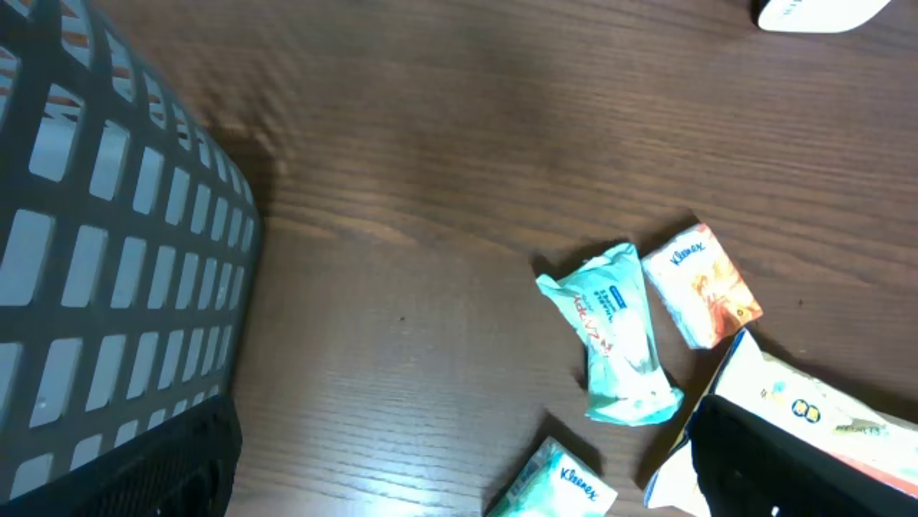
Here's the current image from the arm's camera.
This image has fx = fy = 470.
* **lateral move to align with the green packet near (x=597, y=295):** right by 9.0 cm
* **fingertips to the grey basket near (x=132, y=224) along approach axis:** 8.6 cm
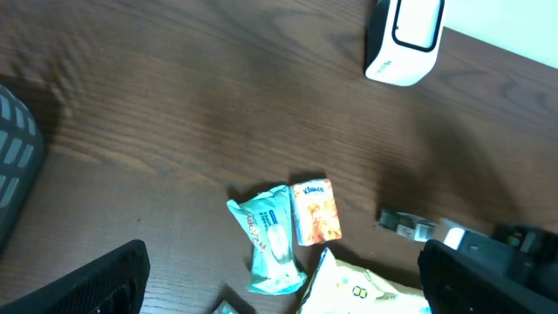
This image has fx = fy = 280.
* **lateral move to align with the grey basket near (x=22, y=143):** left by 22.1 cm
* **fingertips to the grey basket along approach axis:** 14.9 cm
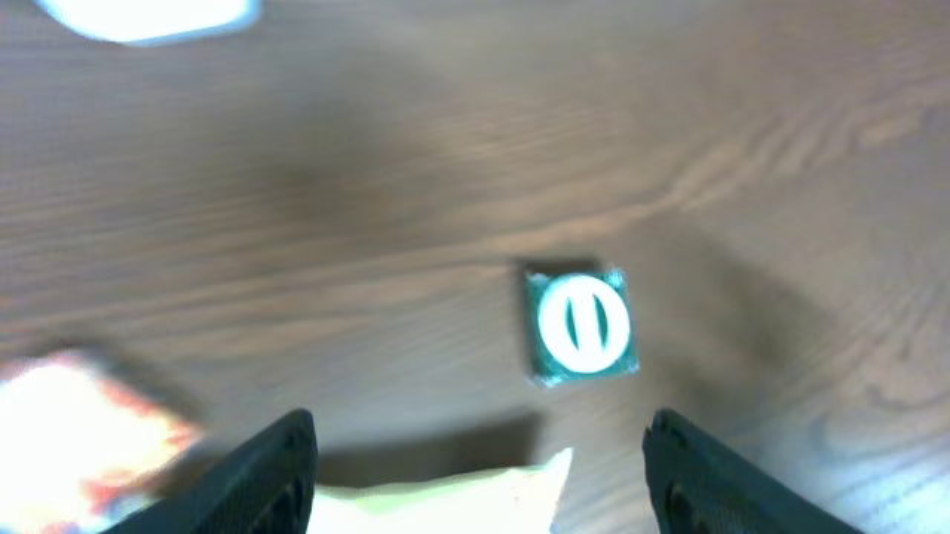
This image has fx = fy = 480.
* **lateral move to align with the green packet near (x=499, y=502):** right by 1.1 cm
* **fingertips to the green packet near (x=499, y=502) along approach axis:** 8.9 cm
